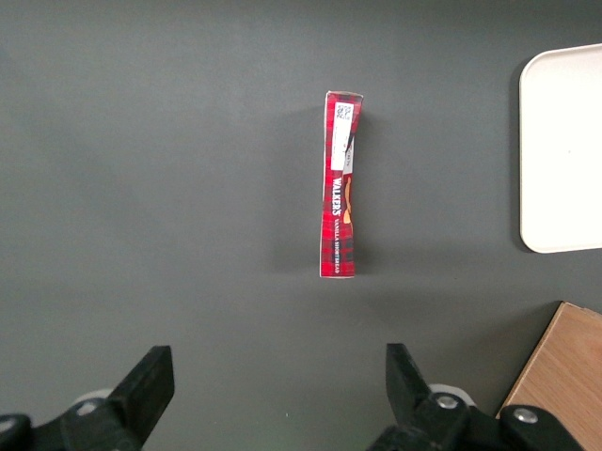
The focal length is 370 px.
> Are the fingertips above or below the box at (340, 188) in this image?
Below.
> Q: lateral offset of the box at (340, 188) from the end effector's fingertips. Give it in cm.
5.5 centimeters to the right.
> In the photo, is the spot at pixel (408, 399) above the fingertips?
No.
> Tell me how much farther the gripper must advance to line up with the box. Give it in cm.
25.6 centimeters.
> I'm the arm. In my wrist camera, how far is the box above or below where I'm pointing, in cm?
5.8 centimeters up.
